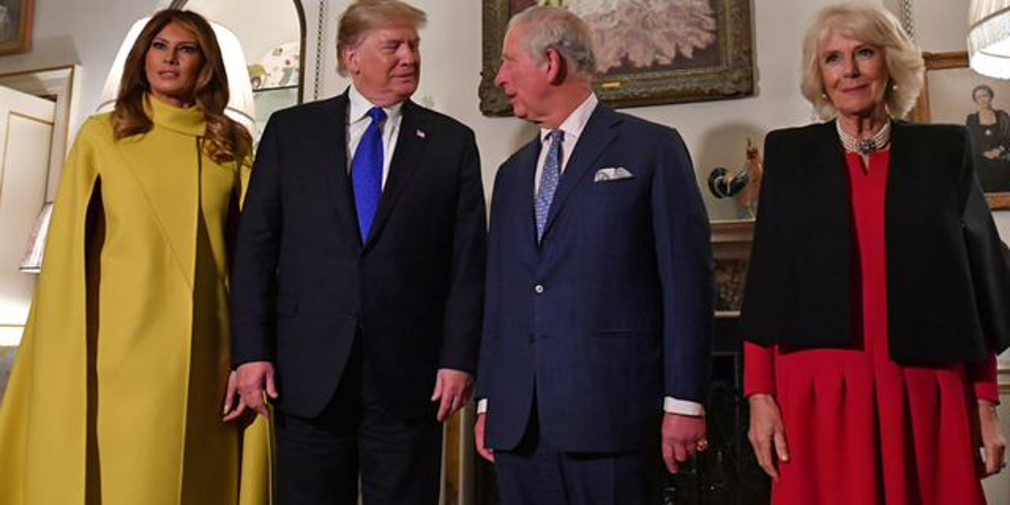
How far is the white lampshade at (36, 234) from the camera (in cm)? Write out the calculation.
Opposite edges: (45, 202), (32, 273)
Real size: about 32.2 cm
Apparent size = sqrt((45 - 32)^2 + (273 - 202)^2) = 72 px
Focal length: about 770 px
Depth = focal length * real size / apparent size = 770 * 32.2 / 72 = 344.4 cm
